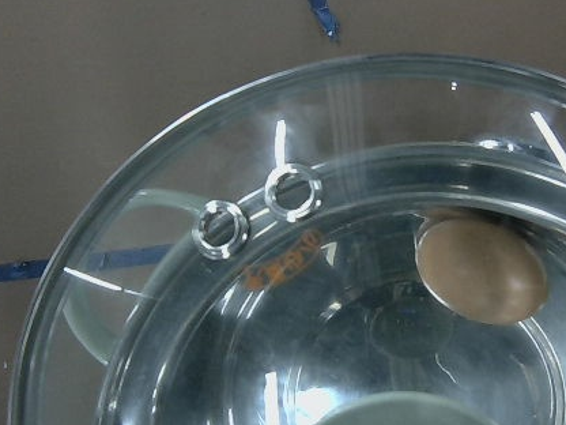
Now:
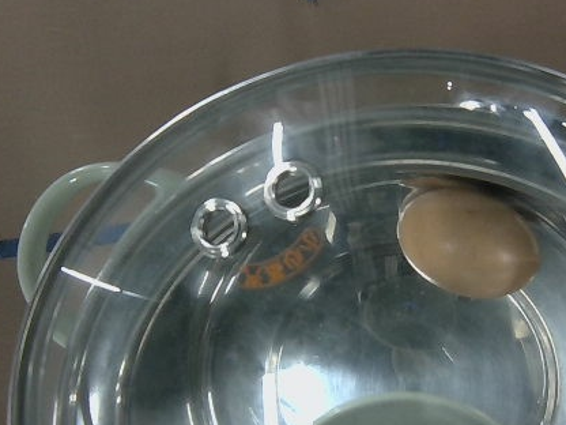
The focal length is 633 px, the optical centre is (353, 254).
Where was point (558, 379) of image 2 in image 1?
[565, 402]
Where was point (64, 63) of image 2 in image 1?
[96, 93]
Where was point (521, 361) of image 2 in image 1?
[531, 385]
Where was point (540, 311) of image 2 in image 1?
[549, 337]
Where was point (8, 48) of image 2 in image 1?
[43, 78]
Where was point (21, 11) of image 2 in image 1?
[56, 44]
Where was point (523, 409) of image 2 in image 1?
out of view
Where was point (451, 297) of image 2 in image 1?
[463, 323]
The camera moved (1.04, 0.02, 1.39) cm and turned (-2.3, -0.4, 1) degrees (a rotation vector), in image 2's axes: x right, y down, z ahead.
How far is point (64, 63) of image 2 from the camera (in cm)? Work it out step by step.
Match in image 1: (96, 93)
Lens distortion: small
With the camera's turn undone = (96, 93) rotated by (2.3, 0.4, -1) degrees = (95, 71)
Shift in x = 95 − 64 = 31 px
Pixels from centre = 95 − 353 = -258 px
Depth = (focal length × move right − pixels from centre × move ahead) ÷ shift = (633 × 1.04 − (-258) × 1.39) ÷ 31 = (658.32 − (-358.62)) ÷ 31 = 1016.94 ÷ 31 = 32.8 cm
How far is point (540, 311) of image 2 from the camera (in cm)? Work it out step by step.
Match in image 1: (549, 337)
Lens distortion: small
With the camera's turn undone = (549, 337) rotated by (2.3, 0.4, -1) degrees = (554, 308)
Shift in x = 554 − 540 = 14 px
Pixels from centre = 554 − 353 = 201 px
Depth = (focal length × move right − pixels from centre × move ahead) ÷ shift = (633 × 1.04 − 201 × 1.39) ÷ 14 = (658.32 − 279.39) ÷ 14 = 378.93 ÷ 14 = 27.1 cm
